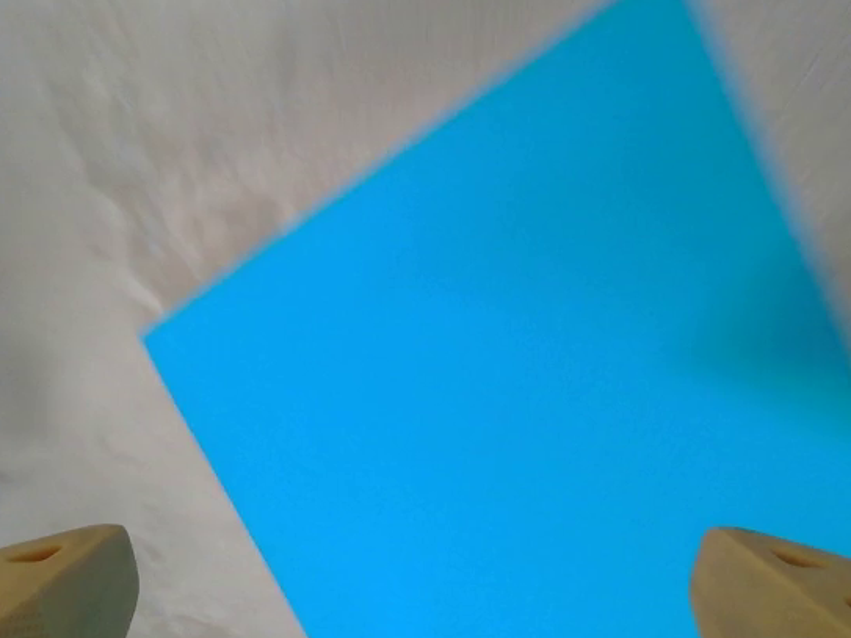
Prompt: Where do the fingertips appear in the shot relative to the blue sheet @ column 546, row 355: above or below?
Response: Below.

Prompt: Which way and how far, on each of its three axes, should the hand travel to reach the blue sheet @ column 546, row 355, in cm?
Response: 2.9cm to the right, 0.7cm up, 5.1cm forward.

